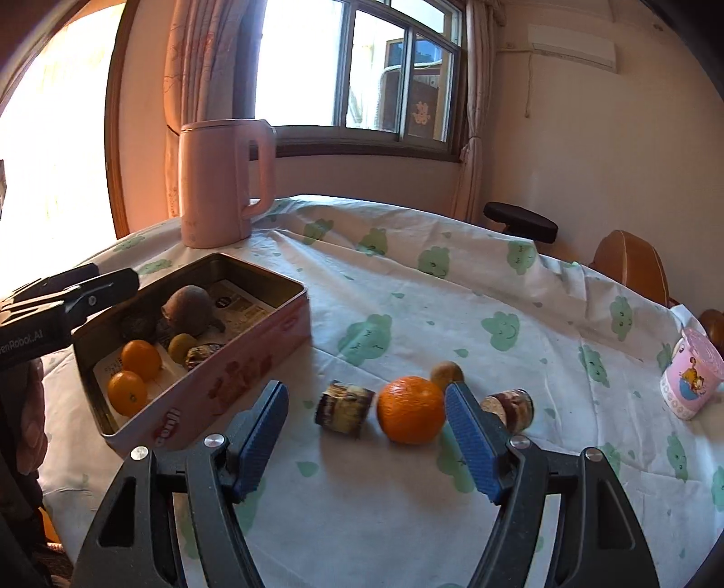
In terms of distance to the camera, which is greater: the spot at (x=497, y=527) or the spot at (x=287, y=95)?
the spot at (x=287, y=95)
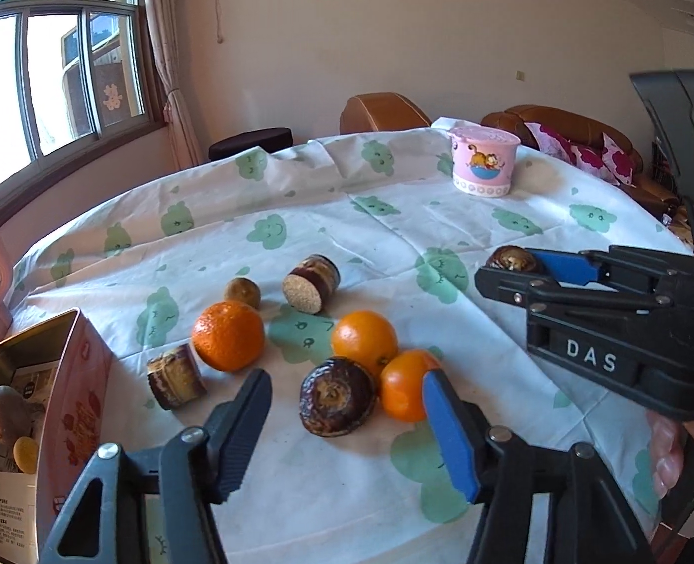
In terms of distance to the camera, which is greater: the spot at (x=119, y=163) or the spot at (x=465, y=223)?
the spot at (x=119, y=163)
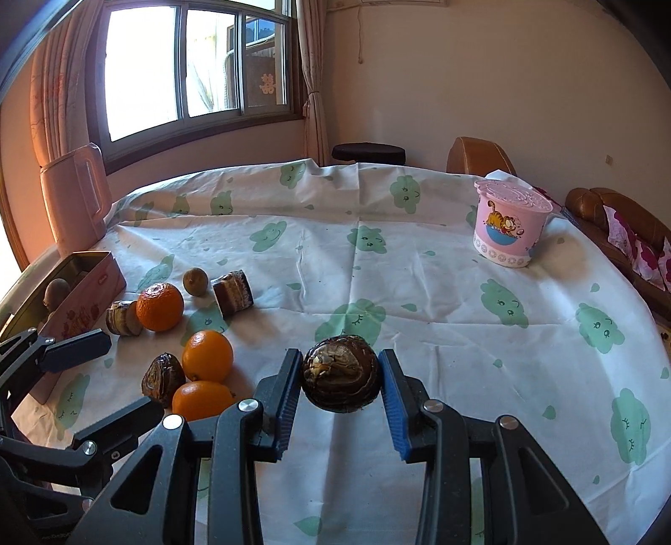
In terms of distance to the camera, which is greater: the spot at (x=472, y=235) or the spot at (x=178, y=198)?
the spot at (x=178, y=198)
